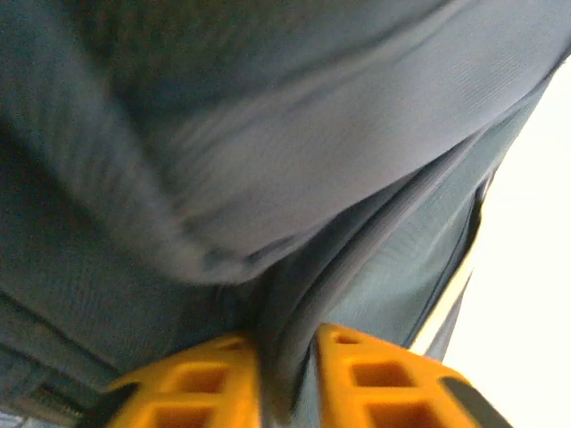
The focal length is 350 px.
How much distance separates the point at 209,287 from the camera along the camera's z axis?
7.6 centimetres

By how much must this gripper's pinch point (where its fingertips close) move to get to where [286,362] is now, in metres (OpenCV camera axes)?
(0.000, -0.002, -0.020)

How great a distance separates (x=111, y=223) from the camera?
2.47 inches

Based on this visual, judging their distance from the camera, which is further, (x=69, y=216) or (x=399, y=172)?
(x=399, y=172)

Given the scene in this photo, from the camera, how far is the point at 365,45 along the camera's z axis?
0.060m

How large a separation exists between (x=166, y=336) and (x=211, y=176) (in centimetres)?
4.0

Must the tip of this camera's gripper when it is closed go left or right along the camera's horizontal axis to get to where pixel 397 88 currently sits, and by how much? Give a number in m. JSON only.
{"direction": "right", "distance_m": 0.023}

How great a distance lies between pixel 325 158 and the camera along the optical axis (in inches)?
2.85

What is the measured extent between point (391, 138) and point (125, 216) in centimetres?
5.7

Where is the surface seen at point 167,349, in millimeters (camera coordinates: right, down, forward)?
(-26, 31, 79)

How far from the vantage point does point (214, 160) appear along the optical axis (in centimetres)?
6.0

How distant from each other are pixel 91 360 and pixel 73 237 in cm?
3.1

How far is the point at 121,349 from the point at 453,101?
9.9 cm

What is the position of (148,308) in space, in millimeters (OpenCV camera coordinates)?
(-28, 21, 74)

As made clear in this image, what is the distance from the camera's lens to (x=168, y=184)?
0.200 feet

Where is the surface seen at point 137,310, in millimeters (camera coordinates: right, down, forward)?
(-30, 21, 73)

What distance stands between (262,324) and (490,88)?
0.088 meters

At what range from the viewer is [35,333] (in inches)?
2.74

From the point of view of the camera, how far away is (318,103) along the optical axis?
0.208 ft

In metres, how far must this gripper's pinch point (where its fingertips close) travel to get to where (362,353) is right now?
0.027

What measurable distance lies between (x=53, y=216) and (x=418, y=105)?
0.079m

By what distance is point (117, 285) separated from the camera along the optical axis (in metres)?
0.070
